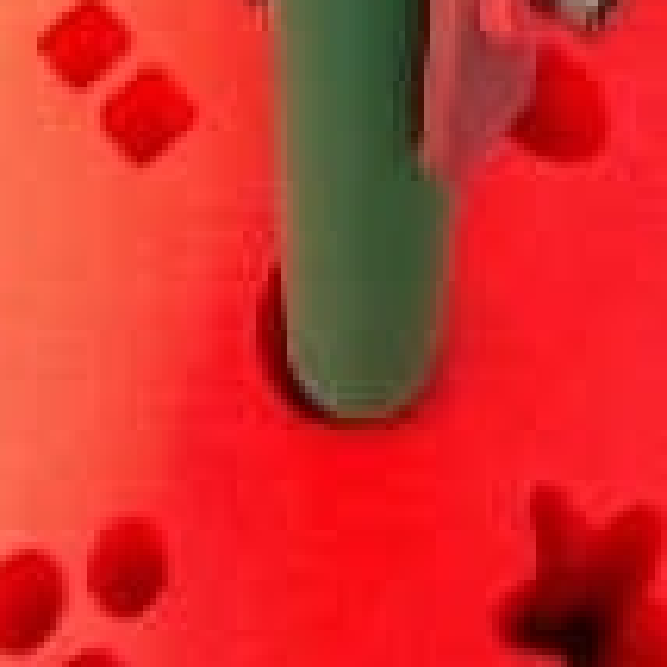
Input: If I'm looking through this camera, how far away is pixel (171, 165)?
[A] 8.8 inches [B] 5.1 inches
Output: [A]
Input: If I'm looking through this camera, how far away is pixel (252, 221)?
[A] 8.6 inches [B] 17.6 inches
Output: [A]
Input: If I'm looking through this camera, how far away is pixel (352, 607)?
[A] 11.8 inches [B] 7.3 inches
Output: [B]
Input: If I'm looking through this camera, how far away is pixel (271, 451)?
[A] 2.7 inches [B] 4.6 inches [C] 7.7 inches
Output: [C]
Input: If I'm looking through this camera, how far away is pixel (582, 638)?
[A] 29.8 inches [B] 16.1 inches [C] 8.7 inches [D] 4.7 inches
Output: [C]
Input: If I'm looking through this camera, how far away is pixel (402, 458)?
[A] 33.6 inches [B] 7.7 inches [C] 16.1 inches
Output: [B]
